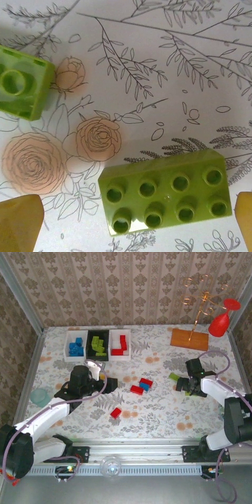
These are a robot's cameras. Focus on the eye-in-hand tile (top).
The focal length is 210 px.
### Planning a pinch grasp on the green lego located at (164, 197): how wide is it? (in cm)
Somewhere near 3.4cm.

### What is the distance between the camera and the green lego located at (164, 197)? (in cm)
Around 10.0cm.

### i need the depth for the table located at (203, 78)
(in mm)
Roughly 114mm.

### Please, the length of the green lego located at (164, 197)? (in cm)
close to 6.2cm

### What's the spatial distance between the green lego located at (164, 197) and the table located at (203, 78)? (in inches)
2.6in or so.

